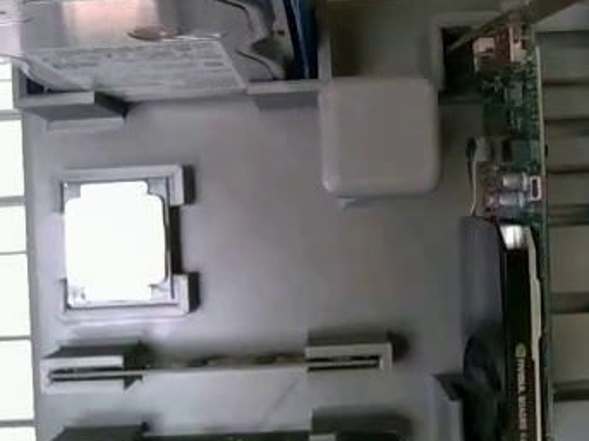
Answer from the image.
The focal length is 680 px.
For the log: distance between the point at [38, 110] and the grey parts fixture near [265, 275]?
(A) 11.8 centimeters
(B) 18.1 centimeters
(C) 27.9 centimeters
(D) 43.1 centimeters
(A)
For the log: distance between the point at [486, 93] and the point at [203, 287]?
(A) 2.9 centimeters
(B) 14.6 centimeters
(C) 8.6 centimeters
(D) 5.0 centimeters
(B)
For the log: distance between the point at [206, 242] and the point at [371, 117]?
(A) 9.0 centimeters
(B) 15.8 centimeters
(B)
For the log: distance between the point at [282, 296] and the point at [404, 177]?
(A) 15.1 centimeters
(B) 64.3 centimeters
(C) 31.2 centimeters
(A)
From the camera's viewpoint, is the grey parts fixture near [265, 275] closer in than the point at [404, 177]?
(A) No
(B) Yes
(A)
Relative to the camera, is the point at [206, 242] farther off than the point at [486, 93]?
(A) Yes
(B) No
(A)
